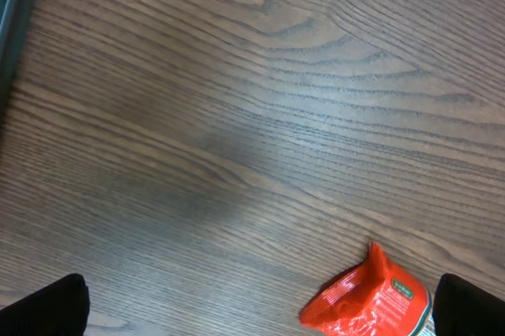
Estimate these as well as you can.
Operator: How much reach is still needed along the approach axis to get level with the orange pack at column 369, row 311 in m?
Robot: About 0.12 m
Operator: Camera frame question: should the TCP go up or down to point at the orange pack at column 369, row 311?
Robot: Down
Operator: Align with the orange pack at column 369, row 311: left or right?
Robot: Right
